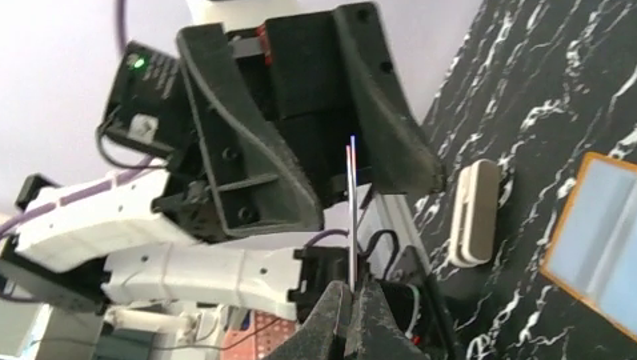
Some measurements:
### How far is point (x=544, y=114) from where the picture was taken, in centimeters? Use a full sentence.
The depth of point (x=544, y=114) is 52.3 cm.

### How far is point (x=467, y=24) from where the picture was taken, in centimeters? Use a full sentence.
The depth of point (x=467, y=24) is 76.2 cm.

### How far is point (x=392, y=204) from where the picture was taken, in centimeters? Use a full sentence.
The depth of point (x=392, y=204) is 82.3 cm.

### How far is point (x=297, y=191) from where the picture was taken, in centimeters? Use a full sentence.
The depth of point (x=297, y=191) is 23.4 cm.

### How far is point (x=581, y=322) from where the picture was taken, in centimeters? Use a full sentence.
The depth of point (x=581, y=322) is 39.1 cm.

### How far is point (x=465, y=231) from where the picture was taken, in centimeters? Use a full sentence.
The depth of point (x=465, y=231) is 53.8 cm.

